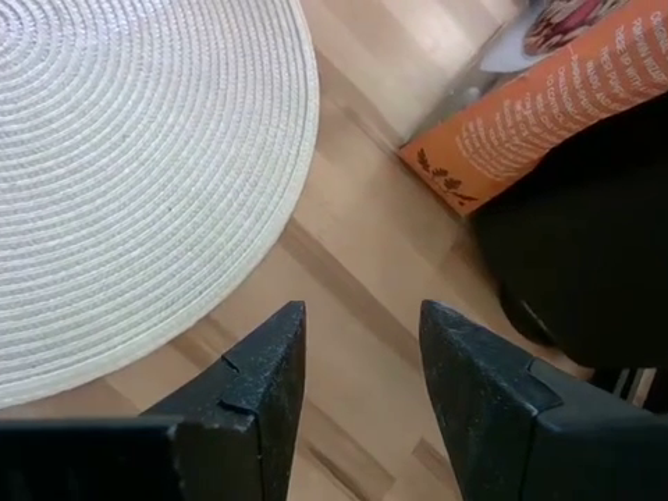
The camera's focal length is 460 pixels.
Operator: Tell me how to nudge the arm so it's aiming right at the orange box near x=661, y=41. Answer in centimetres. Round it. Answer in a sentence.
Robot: The end effector points straight at the orange box near x=661, y=41 after shifting 10cm to the right and 7cm up.
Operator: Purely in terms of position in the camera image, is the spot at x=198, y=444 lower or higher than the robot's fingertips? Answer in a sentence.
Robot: The spot at x=198, y=444 is lower in the camera image.
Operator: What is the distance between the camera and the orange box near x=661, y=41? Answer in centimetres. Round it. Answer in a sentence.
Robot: The orange box near x=661, y=41 lies at roughly 15cm from the camera.
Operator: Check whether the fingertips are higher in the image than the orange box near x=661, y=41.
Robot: No.
